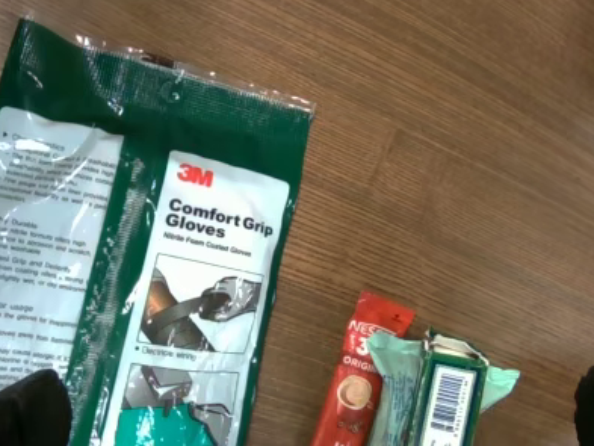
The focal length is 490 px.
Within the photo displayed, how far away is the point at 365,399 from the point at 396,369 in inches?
1.09

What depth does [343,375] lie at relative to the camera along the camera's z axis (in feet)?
0.83

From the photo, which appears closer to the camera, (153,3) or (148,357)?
(148,357)

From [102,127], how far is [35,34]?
0.169ft

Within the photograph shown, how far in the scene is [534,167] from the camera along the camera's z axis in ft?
0.99

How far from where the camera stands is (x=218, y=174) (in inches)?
9.21

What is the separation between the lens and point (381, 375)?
25.4cm

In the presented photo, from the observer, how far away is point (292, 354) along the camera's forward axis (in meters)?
0.25

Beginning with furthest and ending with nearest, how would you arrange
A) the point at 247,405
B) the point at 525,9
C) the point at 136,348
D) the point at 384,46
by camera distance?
the point at 525,9 → the point at 384,46 → the point at 247,405 → the point at 136,348

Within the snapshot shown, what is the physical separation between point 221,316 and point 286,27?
15.2cm

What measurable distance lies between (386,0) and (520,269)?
0.18m

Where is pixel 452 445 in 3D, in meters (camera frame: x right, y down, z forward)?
(0.065, 0.092, 0.199)

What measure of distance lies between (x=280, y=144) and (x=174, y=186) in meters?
0.06

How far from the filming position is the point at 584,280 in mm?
308

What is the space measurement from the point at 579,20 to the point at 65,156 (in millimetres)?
326

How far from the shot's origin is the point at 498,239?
0.29 metres

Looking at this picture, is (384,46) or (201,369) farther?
(384,46)

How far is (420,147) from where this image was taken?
0.914 feet

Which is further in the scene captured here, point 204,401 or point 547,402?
point 547,402

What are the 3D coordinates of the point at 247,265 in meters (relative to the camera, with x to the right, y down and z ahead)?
(-0.023, 0.020, 0.234)

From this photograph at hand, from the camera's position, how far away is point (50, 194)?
0.21 metres

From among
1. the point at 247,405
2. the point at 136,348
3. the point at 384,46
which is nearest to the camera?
the point at 136,348

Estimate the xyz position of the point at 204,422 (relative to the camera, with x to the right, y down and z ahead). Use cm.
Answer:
(-4.1, 9.0, 22.4)
